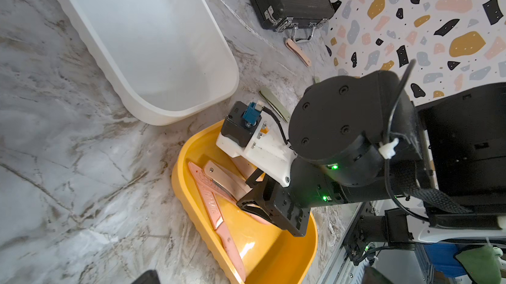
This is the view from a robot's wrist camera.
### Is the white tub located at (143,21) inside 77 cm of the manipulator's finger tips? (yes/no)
yes

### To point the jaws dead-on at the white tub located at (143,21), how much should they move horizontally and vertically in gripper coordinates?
left by 16.5 cm, then up by 12.6 cm

